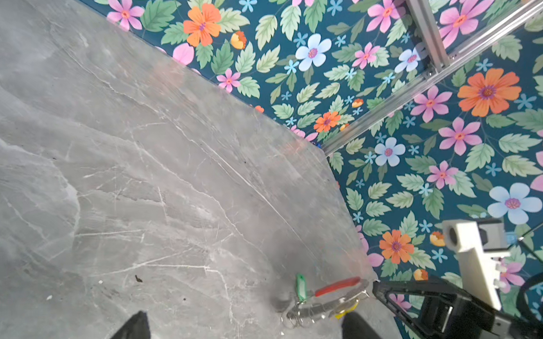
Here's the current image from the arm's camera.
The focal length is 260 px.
Q: Need depth of the spot at pixel [530, 197] from the camera.
A: Maybe 63.1 cm.
Q: what's the gap in depth from the spot at pixel [60, 273] to the spot at pixel [501, 91]
A: About 50.1 cm further away.
Q: I want to know how far the spot at pixel [40, 52] is from the camera.
A: It's 29.5 cm away.
Q: Find the distance between the spot at pixel [40, 52] and the spot at pixel [384, 145].
A: approx 85.0 cm
